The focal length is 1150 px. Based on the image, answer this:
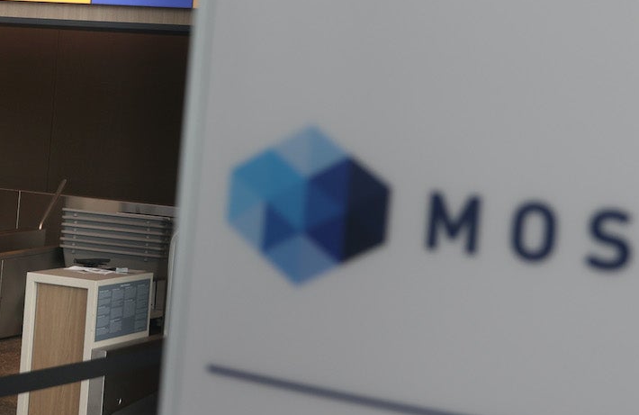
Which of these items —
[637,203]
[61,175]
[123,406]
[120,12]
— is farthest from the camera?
[61,175]

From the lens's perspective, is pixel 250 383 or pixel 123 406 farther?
pixel 123 406

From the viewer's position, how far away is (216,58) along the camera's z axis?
3.66ft

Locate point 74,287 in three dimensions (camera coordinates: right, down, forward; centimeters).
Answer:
(-105, 34, 485)

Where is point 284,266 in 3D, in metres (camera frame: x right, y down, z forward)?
(-0.03, 0.06, 1.10)

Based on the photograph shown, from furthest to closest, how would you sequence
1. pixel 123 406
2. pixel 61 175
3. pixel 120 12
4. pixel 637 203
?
pixel 61 175 > pixel 120 12 > pixel 123 406 > pixel 637 203

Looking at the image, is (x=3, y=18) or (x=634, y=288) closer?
(x=634, y=288)

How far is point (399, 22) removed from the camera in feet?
3.46

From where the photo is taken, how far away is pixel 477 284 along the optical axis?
3.45ft

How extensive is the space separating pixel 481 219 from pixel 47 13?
6.19m

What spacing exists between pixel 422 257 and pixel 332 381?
0.15m

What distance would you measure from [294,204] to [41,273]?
13.1 feet

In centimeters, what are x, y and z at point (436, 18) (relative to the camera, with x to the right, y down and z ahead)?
(10, -17, 104)

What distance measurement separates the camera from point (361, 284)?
1078 millimetres

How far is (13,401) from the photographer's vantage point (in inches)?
236

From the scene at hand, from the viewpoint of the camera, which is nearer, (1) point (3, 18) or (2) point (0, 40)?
(1) point (3, 18)

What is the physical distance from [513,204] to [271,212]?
223 mm

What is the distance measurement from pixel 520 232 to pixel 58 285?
4055 mm

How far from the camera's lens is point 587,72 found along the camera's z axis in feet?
3.32

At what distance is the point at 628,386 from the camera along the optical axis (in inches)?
40.3

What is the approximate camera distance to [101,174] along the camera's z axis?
36.4 feet

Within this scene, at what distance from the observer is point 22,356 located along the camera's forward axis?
4806 mm

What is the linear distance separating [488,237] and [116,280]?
4.07 m
